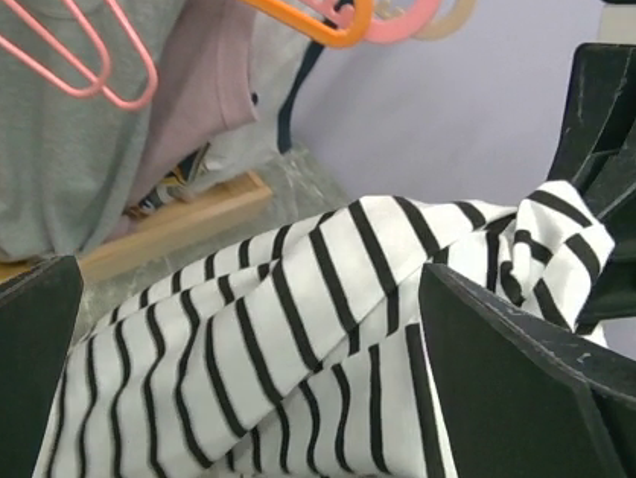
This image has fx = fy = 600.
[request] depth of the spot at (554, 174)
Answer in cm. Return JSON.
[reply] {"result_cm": 24.2}
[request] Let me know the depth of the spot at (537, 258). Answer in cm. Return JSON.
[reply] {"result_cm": 19.7}
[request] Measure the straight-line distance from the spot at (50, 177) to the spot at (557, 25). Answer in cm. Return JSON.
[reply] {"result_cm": 65.7}
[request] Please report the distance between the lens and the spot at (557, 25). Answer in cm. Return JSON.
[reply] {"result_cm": 78.2}
